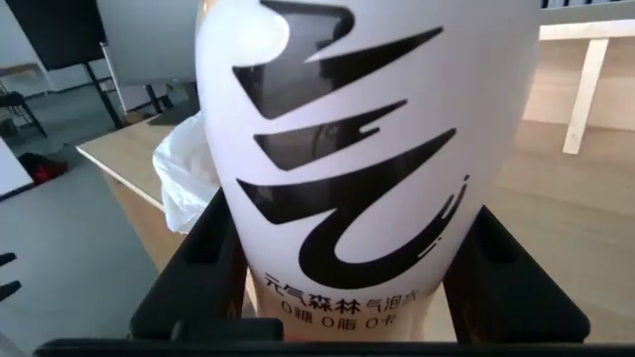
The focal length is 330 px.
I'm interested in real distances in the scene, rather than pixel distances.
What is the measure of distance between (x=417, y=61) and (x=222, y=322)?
0.193 ft

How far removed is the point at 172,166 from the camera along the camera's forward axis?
1.589 ft

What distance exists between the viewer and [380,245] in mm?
69

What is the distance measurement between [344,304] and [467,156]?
4.5cm

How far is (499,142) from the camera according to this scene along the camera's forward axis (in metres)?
0.063

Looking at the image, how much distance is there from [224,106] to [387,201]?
0.118 feet

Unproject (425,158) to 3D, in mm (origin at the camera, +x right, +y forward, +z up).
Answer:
(20, 59, 4)

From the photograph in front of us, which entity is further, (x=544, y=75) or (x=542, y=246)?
(x=544, y=75)

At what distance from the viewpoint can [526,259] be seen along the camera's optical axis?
0.080 m

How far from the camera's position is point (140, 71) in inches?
41.74

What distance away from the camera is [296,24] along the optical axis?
50 mm

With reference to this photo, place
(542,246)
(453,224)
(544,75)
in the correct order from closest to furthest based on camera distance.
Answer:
1. (453,224)
2. (542,246)
3. (544,75)

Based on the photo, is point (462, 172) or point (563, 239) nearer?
point (462, 172)

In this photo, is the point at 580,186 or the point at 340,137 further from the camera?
the point at 580,186

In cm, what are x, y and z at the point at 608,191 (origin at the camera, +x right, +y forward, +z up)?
(35.7, 39.2, -1.5)

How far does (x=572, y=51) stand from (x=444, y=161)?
1.893 feet

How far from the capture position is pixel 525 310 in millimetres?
68

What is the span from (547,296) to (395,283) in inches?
1.29

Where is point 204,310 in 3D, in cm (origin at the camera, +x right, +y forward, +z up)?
(-2.3, 6.8, -2.8)

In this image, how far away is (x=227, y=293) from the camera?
7.4 cm

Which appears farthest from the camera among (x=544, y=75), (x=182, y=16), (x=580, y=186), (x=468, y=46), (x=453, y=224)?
(x=182, y=16)

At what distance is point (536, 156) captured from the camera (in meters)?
0.482

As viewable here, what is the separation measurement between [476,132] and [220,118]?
4.8 centimetres
